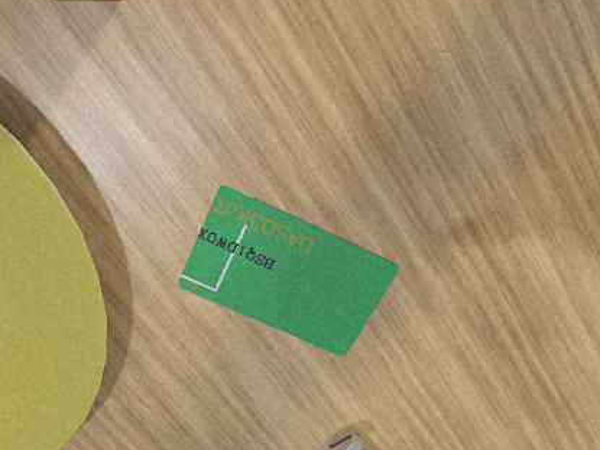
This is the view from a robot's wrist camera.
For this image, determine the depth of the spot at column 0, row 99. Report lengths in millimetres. 232 mm
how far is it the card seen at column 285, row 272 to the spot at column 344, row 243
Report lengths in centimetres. 3.0 cm
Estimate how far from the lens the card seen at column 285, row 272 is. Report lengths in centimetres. 25.1 cm
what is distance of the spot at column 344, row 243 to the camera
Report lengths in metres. 0.245 m
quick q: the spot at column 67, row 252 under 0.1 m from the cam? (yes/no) no
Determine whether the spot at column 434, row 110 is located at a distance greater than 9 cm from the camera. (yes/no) yes
